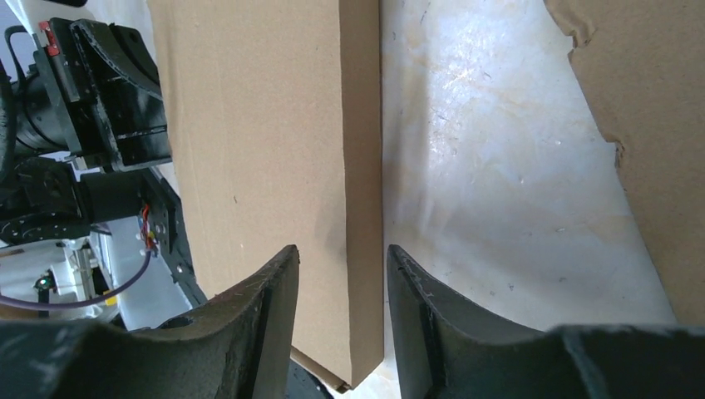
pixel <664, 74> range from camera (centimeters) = 9
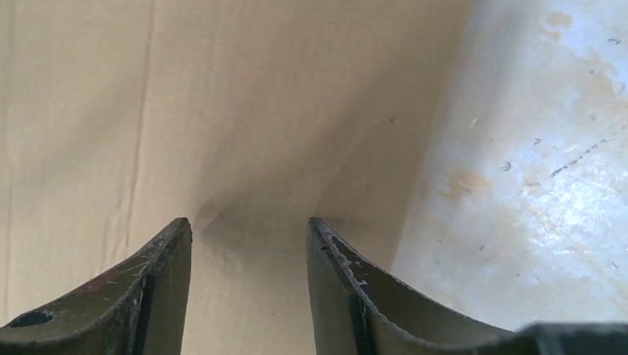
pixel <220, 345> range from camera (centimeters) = 17
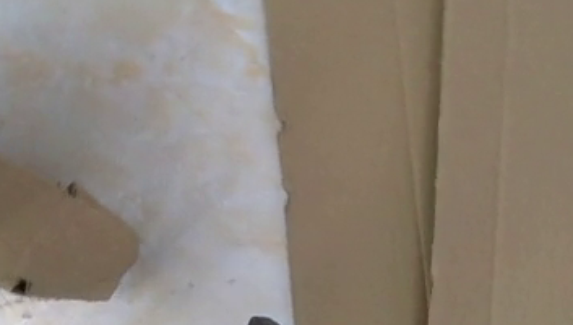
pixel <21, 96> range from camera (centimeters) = 32
